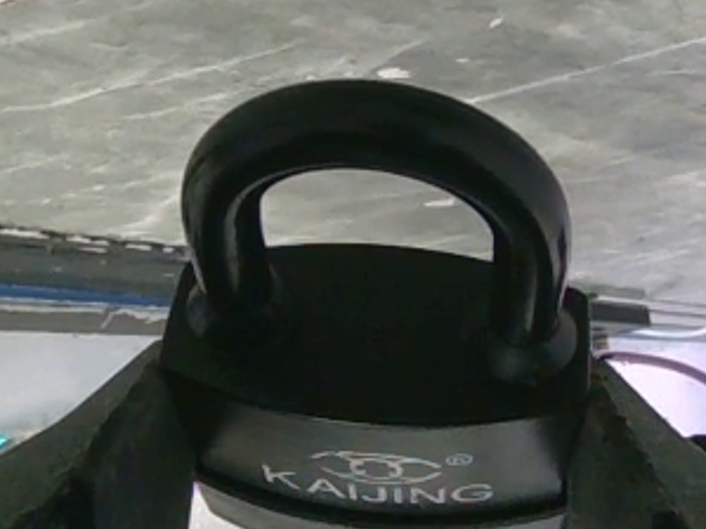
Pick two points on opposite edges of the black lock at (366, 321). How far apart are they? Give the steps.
Physical span: about 5.5 cm
Opposite edges: (176, 297), (585, 350)
Span in pixels = sqrt((585 - 176)^2 + (350 - 297)^2) = 412 px
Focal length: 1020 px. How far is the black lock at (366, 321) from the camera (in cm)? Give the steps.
Depth = focal length * physical span / span in pixels = 1020 * 5.5 / 412 = 13.6 cm
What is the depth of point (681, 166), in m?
0.327
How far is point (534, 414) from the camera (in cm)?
12.9
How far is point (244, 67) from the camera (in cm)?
21.2
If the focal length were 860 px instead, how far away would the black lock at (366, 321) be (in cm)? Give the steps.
Depth = focal length * physical span / span in pixels = 860 * 5.5 / 412 = 11.5 cm
